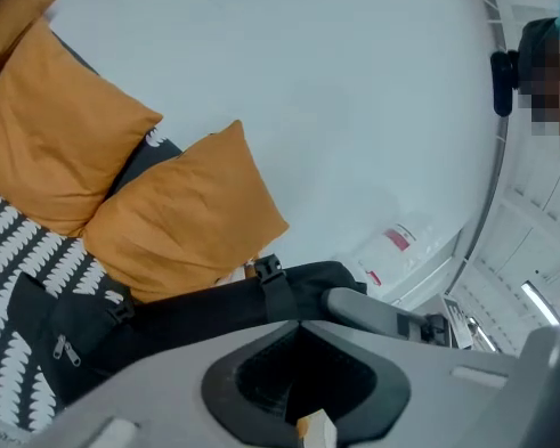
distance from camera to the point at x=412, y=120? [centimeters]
around 61 centimeters
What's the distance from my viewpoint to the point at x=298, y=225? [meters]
around 0.76 meters
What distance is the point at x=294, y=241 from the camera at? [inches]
around 32 inches
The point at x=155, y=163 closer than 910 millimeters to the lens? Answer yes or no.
yes
